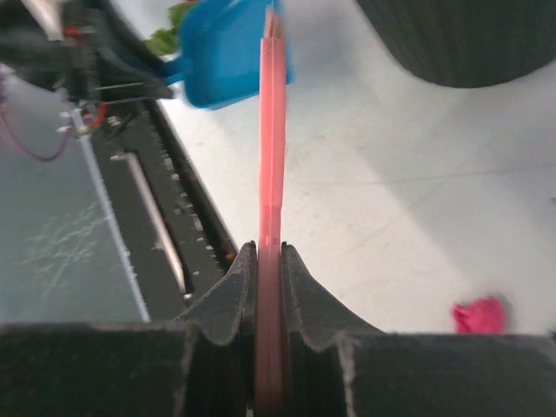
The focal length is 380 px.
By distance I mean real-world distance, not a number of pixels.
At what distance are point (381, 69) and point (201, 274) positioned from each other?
0.943 ft

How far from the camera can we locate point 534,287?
0.893ft

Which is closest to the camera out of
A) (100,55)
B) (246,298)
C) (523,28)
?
(246,298)

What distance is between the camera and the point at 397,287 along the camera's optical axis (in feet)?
1.049

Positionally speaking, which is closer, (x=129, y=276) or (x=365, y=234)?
(x=365, y=234)

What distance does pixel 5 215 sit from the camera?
2.214 ft

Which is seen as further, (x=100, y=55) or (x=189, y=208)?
(x=189, y=208)

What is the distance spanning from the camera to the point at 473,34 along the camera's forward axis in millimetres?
236

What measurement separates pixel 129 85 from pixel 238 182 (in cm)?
15.0

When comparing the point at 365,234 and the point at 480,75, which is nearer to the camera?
the point at 480,75

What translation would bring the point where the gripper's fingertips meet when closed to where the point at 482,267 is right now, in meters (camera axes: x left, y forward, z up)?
(-0.162, 0.142, -0.029)

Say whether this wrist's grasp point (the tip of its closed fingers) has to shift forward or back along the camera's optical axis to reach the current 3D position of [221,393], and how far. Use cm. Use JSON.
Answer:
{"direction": "back", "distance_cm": 10.8}

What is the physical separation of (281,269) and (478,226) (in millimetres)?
244

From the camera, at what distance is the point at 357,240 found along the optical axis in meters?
0.345

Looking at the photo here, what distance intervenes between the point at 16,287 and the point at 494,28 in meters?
0.725

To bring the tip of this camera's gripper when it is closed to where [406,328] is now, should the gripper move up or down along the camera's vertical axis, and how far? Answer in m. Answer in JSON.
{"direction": "down", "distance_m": 0.083}

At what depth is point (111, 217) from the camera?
1.706 ft

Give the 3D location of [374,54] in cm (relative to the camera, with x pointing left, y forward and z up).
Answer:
(-9.6, 37.0, 15.3)

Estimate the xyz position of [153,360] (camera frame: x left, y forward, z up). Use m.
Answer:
(0.011, 0.031, -0.013)

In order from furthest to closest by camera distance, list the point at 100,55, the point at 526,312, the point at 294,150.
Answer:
the point at 294,150, the point at 100,55, the point at 526,312

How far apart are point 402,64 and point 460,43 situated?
0.093m

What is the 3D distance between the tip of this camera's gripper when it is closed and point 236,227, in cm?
26.9

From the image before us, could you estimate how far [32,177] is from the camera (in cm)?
65.3

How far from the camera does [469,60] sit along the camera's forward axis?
0.890 feet

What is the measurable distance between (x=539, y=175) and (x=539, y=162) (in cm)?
1.1

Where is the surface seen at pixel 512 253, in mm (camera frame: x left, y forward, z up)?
(-177, 283, -34)

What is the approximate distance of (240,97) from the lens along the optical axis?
1.142ft
